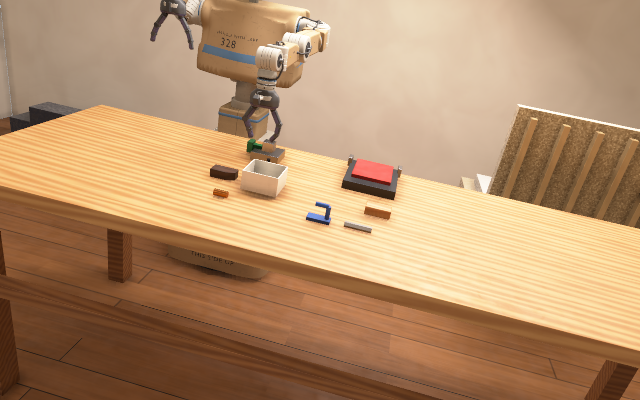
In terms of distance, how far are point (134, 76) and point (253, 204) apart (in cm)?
246.7

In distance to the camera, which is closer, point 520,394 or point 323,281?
point 323,281

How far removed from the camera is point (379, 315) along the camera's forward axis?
207.8 centimetres

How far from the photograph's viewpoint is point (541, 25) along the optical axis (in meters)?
2.604

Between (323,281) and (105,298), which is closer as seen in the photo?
(323,281)

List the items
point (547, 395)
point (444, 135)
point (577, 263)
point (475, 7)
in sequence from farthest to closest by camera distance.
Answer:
point (444, 135) > point (475, 7) > point (547, 395) > point (577, 263)

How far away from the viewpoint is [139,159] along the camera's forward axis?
4.312ft

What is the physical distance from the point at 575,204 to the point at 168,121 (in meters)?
1.593

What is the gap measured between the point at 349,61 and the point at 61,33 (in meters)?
2.007

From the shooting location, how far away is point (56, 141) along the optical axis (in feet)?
4.360

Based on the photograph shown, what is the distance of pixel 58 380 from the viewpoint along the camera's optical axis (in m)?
1.489

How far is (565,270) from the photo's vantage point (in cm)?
114.7

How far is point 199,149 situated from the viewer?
57.69 inches

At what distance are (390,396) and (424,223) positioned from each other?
0.448 meters

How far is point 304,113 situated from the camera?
3.067 metres

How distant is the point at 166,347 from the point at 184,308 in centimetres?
22.7

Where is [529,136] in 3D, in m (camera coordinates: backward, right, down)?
(-1.742, 0.788, -0.239)

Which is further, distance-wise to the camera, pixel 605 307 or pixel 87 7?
pixel 87 7

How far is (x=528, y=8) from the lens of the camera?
8.479 feet

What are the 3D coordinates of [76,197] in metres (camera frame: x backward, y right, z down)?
(-1.059, -0.557, -0.006)

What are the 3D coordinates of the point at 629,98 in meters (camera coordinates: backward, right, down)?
(-2.656, 1.774, -0.582)

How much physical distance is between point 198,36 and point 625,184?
2.524 metres

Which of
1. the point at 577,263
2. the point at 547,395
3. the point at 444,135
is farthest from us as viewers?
the point at 444,135
